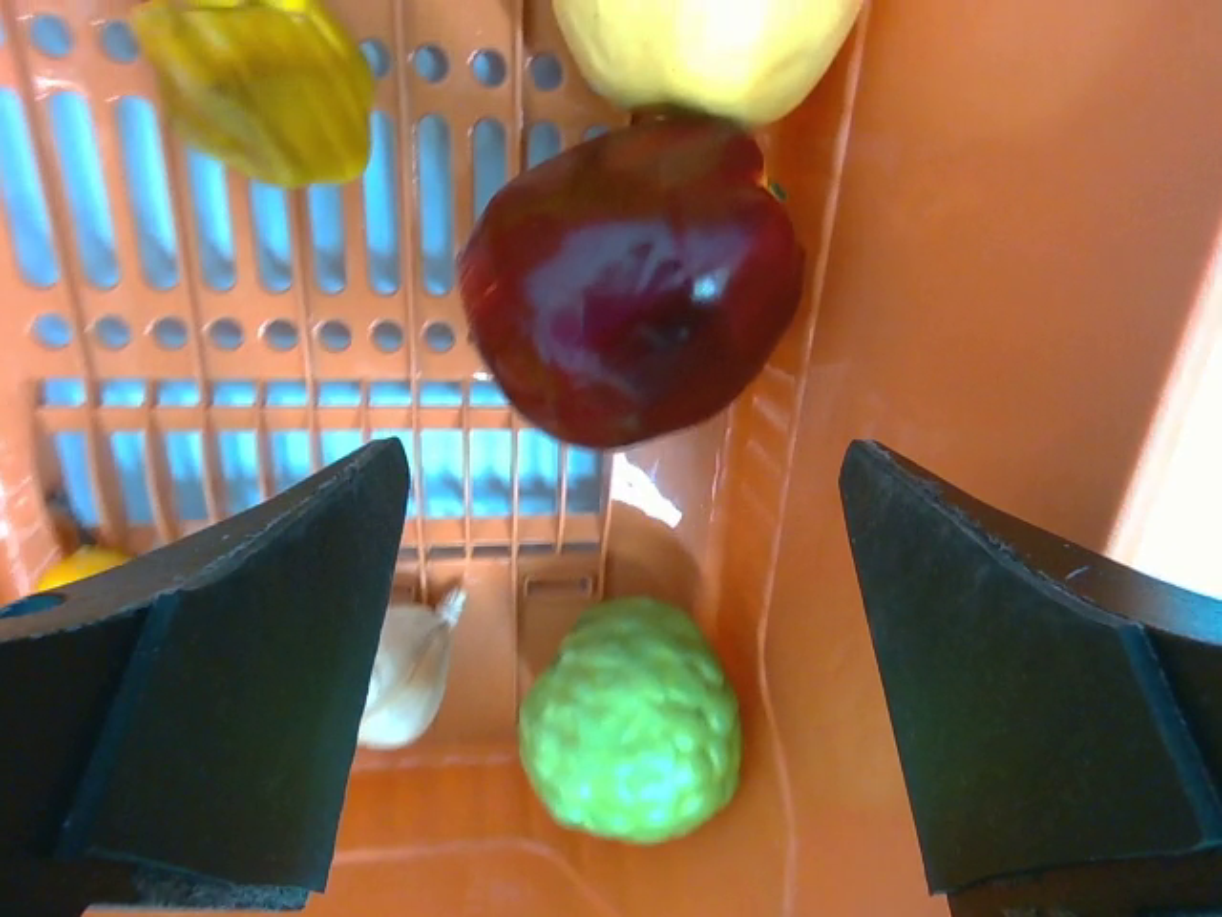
Compared to 4.9 cm, is the dark red apple wider? Return a boolean.
=> true
Compared to 10 cm, is the lime located at x=631, y=730 wider? Return a boolean.
=> false
Tell me the distance between the camera and the dark red apple.
=> roughly 16.2 cm
How far is the orange basket from where the picture was taken?
=> roughly 14.6 cm
What's the depth of the lime located at x=631, y=730 in this frame?
=> roughly 21.7 cm
